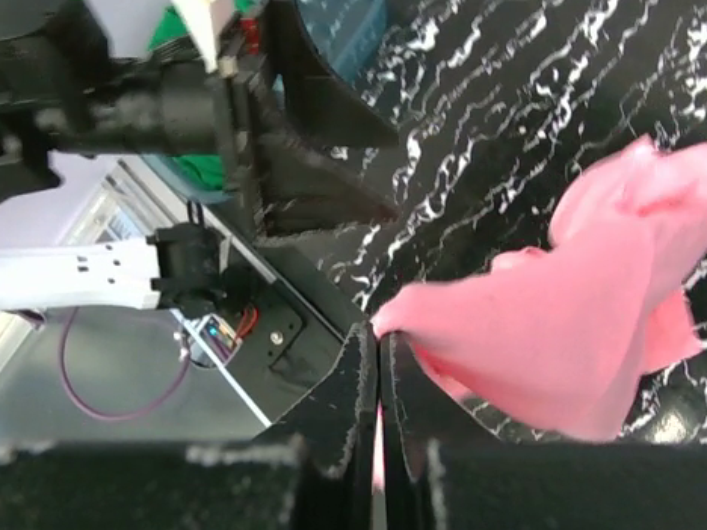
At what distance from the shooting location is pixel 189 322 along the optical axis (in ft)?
2.467

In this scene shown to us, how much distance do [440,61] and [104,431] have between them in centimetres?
62.2

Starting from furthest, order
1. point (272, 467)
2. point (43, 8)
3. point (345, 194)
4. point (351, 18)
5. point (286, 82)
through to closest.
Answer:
point (351, 18) > point (286, 82) > point (345, 194) > point (43, 8) > point (272, 467)

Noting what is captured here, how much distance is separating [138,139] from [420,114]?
400 millimetres

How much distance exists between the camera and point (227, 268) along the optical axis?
28.05 inches

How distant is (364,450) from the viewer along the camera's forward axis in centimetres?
7.9

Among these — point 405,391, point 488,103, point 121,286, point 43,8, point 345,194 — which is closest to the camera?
point 405,391

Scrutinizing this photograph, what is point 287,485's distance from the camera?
3.6 centimetres

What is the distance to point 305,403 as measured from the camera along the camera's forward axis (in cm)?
9.5

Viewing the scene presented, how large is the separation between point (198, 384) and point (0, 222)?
350mm

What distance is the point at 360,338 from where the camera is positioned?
0.434 ft

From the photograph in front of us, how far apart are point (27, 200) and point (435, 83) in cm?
55.9

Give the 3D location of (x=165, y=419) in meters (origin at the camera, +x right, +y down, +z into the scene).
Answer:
(-0.229, 0.189, 0.737)

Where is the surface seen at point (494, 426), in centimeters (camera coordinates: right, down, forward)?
(13.4, 15.3, 55.4)

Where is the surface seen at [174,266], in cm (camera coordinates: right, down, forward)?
(-17.6, 0.1, 59.4)

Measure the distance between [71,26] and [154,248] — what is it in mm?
333

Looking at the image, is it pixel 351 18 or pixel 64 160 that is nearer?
pixel 351 18

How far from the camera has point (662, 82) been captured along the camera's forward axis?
0.559m

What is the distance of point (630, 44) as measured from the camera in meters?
0.581

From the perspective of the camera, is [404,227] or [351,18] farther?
[351,18]

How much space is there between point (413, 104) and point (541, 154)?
0.164 m

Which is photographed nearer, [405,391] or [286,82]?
[405,391]

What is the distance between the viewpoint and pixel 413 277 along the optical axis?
633 millimetres
